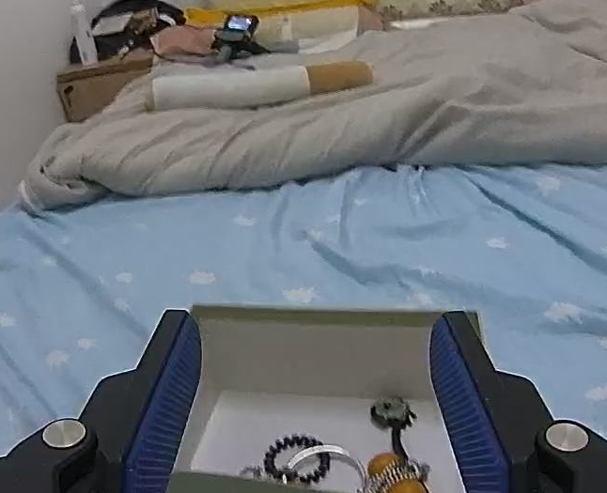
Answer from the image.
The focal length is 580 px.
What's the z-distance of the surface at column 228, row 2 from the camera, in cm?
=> The camera is separated from the surface at column 228, row 2 by 183.0 cm.
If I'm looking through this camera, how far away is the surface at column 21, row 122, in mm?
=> Looking through the camera, the surface at column 21, row 122 is about 1541 mm away.
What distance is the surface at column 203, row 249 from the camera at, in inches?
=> The distance from the camera to the surface at column 203, row 249 is 30.0 in.
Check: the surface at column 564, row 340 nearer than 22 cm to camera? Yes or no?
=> no
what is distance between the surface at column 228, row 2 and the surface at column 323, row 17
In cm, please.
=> A string stretched from the surface at column 228, row 2 to the surface at column 323, row 17 would measure 48.3 cm.
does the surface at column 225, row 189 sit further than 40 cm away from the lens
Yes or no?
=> yes
